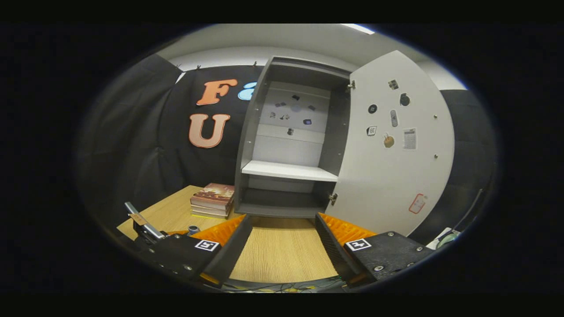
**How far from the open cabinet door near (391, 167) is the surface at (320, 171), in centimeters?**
About 41.9 cm.

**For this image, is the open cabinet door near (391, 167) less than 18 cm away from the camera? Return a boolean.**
false

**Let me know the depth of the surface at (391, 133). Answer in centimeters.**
It's about 26.5 cm away.

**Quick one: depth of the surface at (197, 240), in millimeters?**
Depth: 66 mm.

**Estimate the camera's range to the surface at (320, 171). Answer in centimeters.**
Looks like 66.9 cm.

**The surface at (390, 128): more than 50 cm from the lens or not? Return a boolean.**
false

